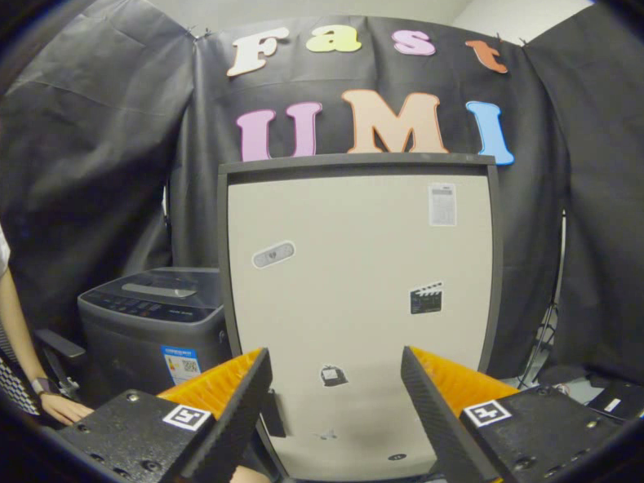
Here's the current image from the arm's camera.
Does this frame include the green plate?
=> no
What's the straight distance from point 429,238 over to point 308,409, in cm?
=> 35.1 cm
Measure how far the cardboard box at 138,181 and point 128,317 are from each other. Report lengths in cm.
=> I don't see a cardboard box.
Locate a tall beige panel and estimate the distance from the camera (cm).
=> 361,305, 32.7 cm
